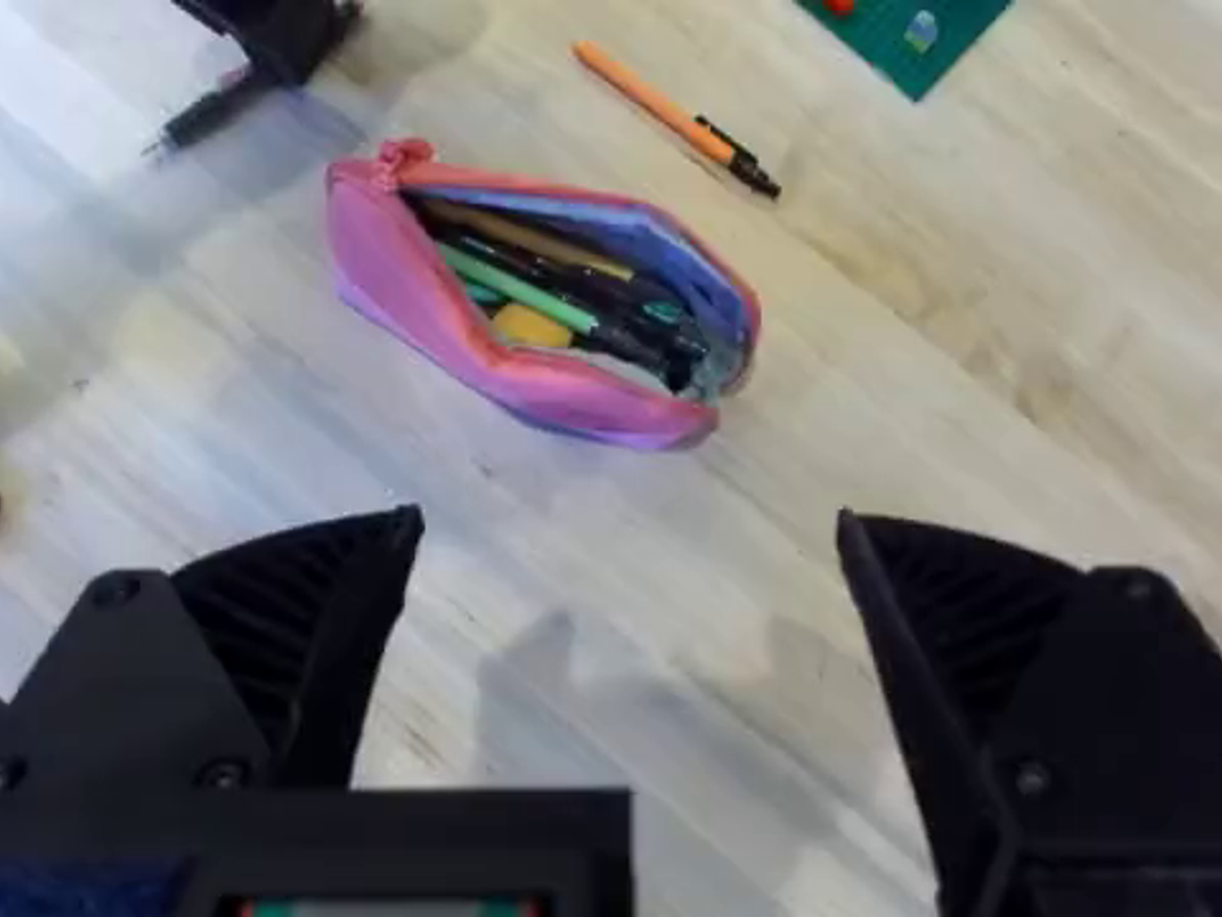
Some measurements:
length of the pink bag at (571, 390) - 0.216 m
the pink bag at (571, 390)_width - 0.104 m
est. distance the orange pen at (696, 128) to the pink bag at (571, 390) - 0.196 m
